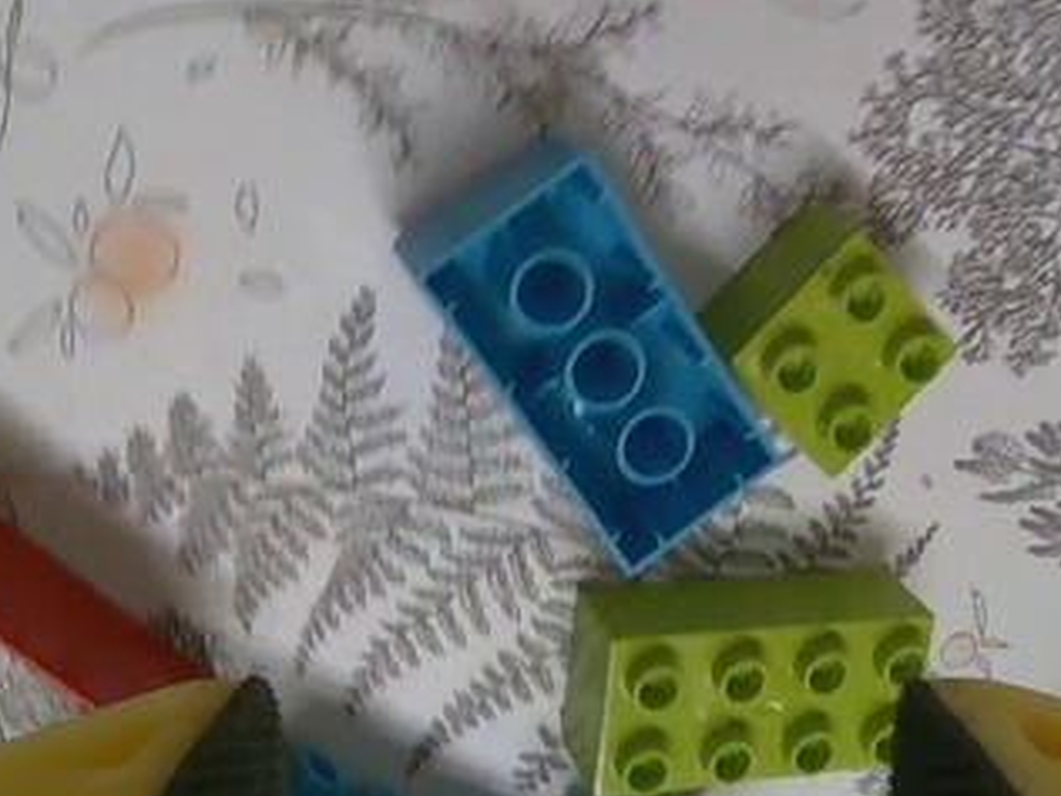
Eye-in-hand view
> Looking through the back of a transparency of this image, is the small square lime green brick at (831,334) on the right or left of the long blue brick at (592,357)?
left
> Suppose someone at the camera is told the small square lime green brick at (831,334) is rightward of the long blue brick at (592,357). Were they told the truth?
yes
